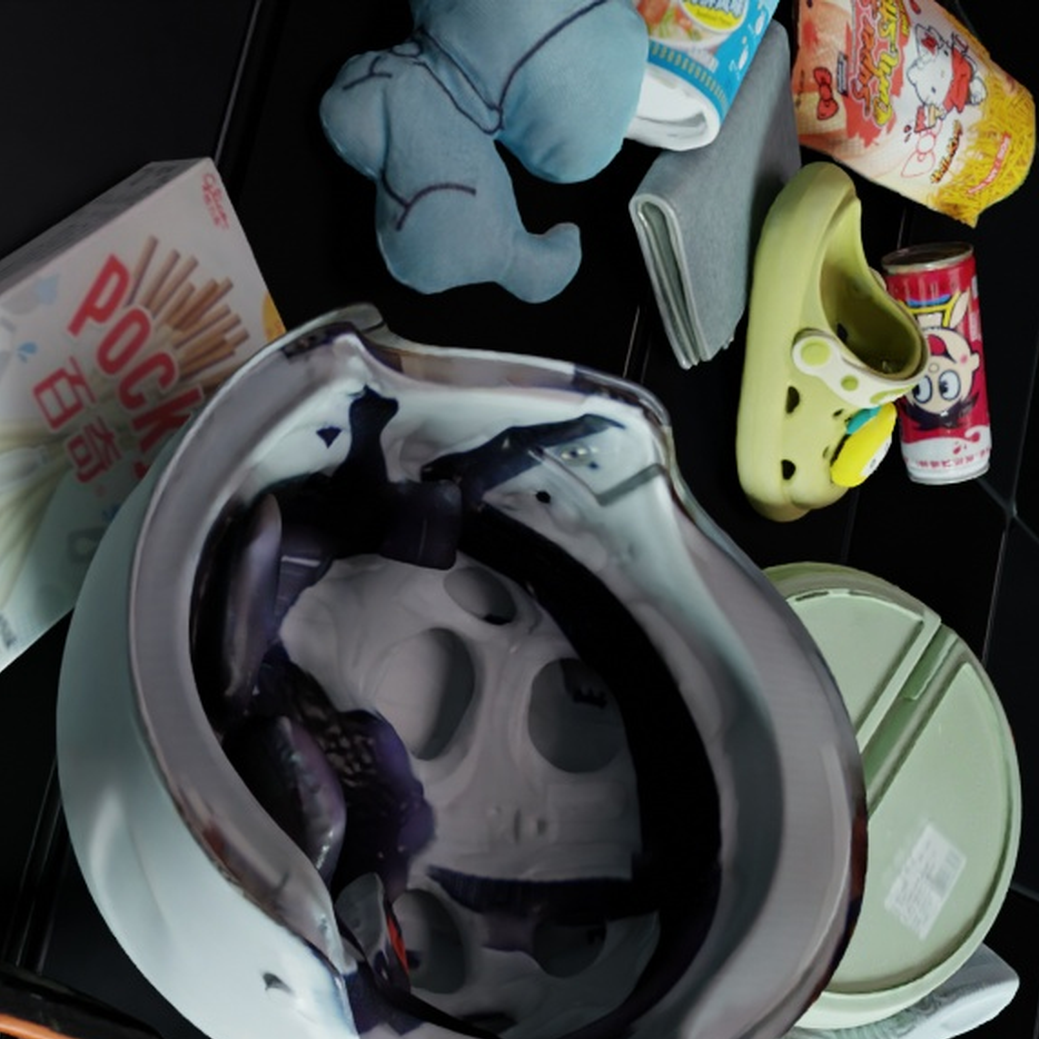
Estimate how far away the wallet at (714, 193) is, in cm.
76.6
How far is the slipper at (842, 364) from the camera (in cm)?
80.3
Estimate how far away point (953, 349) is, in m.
0.956
